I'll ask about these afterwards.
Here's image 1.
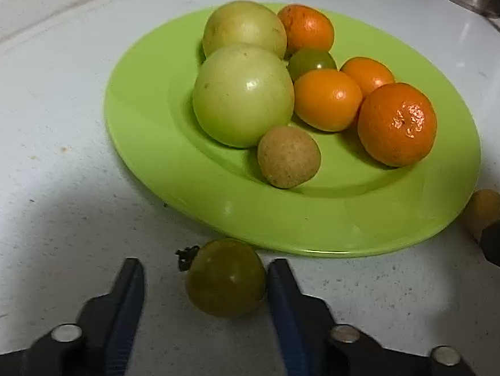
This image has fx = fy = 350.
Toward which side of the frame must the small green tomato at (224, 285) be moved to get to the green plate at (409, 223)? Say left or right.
right
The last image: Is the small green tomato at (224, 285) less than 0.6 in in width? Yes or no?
no
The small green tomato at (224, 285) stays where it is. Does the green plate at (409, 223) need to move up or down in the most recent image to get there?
down
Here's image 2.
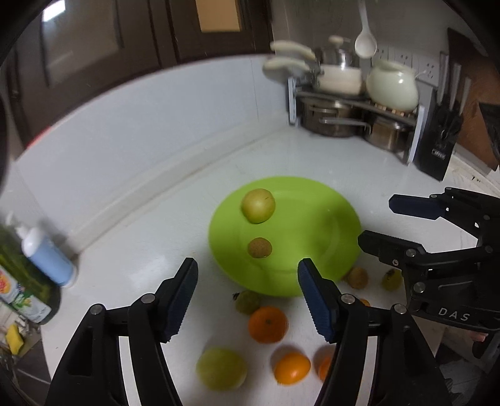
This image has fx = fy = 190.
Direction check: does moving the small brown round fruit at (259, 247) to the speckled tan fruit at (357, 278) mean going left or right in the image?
right
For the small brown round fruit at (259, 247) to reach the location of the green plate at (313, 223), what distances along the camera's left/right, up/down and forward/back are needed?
right 3.3 in / up 1.0 in / forward 1.7 in
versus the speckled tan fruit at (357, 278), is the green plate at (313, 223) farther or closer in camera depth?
farther
